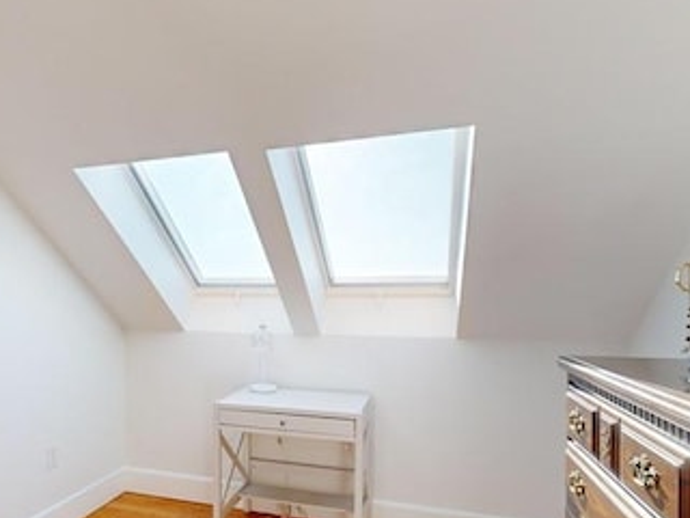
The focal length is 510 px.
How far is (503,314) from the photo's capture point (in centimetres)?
264

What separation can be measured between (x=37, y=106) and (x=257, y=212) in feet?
3.24

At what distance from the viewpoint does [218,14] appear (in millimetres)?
1546

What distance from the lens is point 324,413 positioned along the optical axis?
244 cm

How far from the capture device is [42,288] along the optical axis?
92.9 inches

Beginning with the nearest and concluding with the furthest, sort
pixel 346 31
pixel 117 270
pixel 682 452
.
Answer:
pixel 682 452 < pixel 346 31 < pixel 117 270

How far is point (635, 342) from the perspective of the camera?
2646mm

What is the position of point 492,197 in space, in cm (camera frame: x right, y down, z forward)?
(52, -22, 211)

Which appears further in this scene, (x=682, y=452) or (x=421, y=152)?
(x=421, y=152)

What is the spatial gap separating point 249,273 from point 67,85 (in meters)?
1.52

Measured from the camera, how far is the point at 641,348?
2.58m

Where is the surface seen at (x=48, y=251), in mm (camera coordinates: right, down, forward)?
(-1568, -44, 2418)

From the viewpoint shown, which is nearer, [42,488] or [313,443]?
[42,488]

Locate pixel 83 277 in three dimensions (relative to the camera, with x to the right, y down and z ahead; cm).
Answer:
(-152, 10, 267)

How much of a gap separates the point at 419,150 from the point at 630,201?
819mm

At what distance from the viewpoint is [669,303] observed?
235 cm

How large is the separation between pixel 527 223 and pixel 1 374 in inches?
93.8

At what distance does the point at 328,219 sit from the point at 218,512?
5.33 ft

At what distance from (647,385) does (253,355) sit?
225cm

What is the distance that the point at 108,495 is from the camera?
2.83m

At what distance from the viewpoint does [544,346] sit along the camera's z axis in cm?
277

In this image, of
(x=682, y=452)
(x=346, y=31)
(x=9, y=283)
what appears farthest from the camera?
(x=9, y=283)
